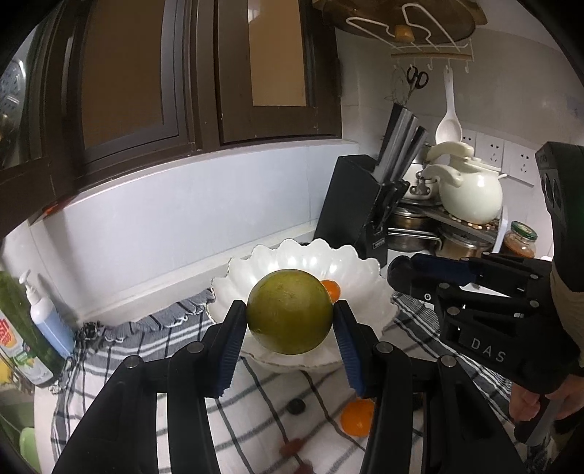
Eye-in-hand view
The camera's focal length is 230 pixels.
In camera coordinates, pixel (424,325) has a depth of 313 mm.
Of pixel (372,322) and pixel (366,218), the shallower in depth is pixel (372,322).
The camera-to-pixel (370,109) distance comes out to 513 mm.
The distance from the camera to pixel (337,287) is 370 mm.
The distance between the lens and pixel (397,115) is 252 mm.
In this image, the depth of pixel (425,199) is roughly 454 mm.
